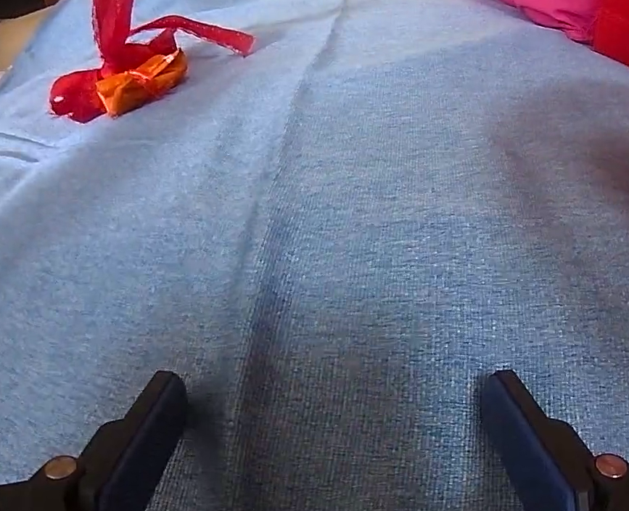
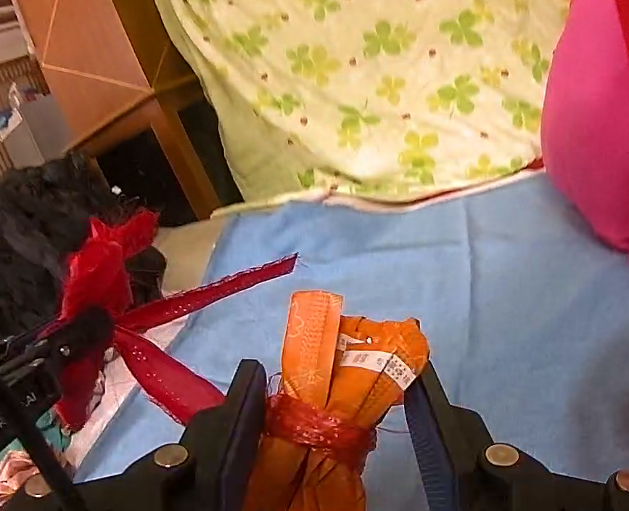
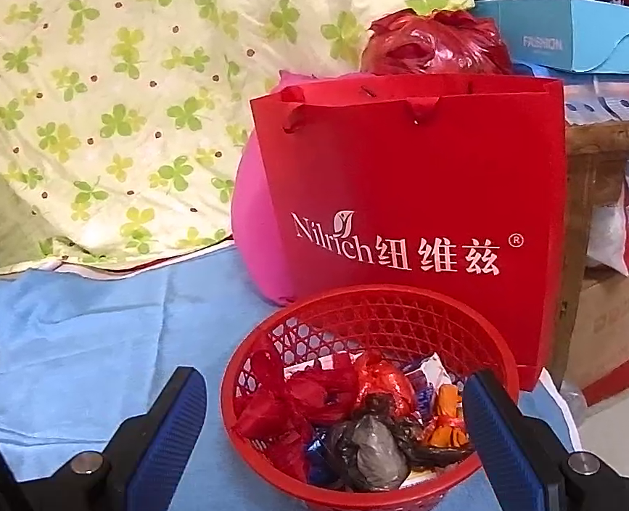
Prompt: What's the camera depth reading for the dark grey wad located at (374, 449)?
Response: 25.7 centimeters.

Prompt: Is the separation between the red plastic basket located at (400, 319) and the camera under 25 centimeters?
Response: No.

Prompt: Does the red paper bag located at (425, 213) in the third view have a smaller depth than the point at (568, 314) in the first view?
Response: No.

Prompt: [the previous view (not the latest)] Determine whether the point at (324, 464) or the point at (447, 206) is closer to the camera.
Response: The point at (324, 464).

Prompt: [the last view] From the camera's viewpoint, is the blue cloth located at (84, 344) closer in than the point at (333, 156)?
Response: No.

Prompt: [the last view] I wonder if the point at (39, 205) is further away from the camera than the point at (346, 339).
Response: Yes.

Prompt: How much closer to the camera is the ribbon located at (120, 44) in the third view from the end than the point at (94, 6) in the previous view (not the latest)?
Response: 69.3 centimeters.

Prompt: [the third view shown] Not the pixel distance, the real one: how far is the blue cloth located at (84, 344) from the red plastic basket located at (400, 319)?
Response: 57.1 centimeters.

